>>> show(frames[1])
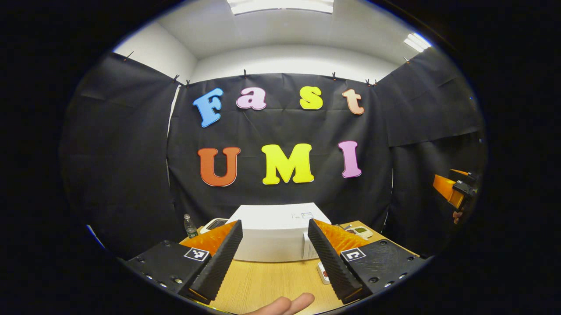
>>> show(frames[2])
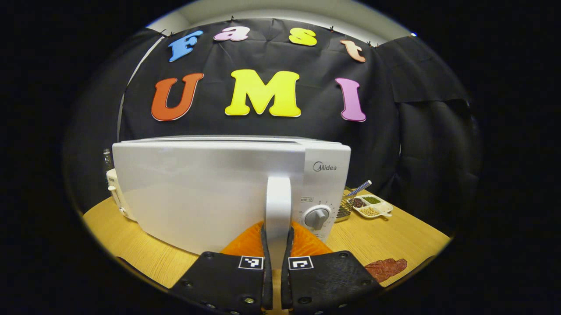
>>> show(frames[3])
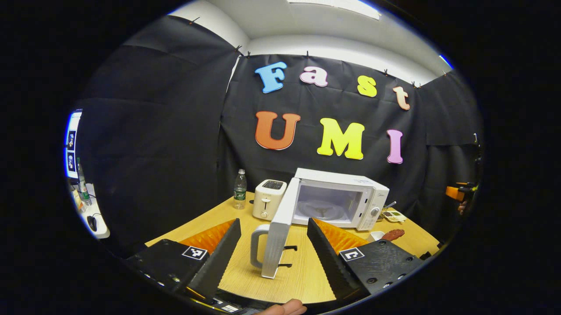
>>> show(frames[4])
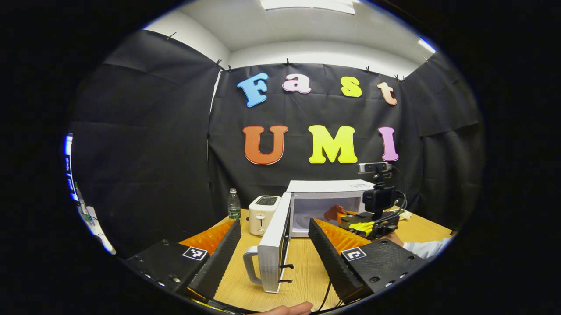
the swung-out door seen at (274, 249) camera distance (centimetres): 15.3
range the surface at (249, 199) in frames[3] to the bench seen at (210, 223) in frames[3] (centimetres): 33.1
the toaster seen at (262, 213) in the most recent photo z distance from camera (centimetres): 51.0
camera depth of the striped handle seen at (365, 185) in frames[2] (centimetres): 28.7
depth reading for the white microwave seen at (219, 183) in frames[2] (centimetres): 13.9
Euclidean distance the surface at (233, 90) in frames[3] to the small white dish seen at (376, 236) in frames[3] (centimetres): 136.4
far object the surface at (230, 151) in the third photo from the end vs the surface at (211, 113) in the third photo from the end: surface at (211, 113) in the third photo from the end
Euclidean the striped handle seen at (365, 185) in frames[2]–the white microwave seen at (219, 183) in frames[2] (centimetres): 31.4
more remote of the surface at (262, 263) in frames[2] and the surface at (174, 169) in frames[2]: surface at (174, 169) in frames[2]
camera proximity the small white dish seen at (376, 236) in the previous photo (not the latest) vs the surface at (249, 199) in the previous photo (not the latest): small white dish seen at (376, 236) in the previous photo (not the latest)
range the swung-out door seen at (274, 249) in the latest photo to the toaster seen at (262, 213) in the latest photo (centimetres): 37.6
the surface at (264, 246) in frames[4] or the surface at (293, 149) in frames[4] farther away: surface at (293, 149) in frames[4]
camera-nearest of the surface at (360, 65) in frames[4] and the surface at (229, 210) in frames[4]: surface at (229, 210) in frames[4]
